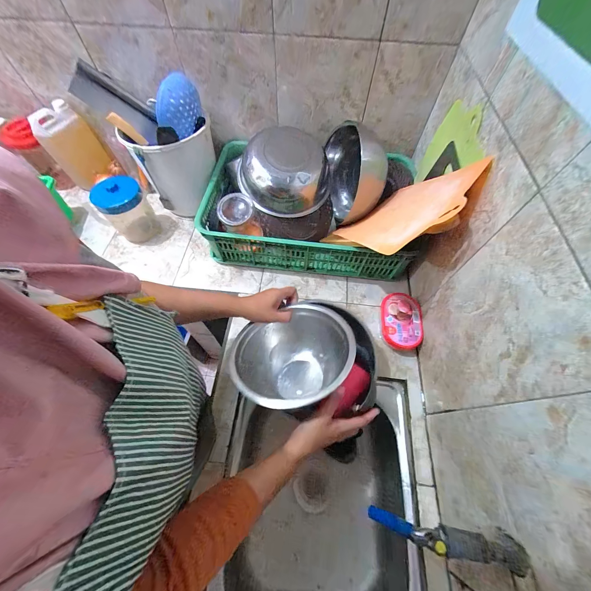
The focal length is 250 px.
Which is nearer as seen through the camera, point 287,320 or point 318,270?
point 287,320

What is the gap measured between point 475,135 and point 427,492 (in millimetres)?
718

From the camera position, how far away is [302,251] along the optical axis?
66.2 centimetres

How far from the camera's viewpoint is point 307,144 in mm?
744

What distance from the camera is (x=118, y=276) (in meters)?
0.239

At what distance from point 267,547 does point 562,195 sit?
2.750 ft

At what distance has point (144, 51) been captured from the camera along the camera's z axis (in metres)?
0.650

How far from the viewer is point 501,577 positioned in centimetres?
34.1

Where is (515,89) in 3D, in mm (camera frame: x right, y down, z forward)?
(351, -329, 398)

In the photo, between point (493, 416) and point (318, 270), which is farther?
point (318, 270)

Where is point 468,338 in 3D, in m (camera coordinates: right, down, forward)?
(0.311, 0.078, 0.449)

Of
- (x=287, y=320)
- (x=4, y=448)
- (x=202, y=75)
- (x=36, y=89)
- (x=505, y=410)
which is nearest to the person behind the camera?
(x=4, y=448)

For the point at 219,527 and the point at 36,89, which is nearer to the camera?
the point at 219,527

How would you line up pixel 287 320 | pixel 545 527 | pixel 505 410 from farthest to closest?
pixel 287 320
pixel 505 410
pixel 545 527

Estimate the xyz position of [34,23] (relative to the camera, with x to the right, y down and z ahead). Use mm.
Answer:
(-659, -686, 631)

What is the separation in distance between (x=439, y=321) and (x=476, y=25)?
24.70 inches

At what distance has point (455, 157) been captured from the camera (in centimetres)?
57.4

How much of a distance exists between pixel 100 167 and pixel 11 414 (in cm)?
103.2

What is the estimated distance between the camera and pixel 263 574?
533 mm

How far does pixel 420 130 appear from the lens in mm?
783

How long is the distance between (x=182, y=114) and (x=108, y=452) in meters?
0.731

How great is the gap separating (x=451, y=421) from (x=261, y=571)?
0.514 m

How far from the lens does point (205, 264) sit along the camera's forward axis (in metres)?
0.758
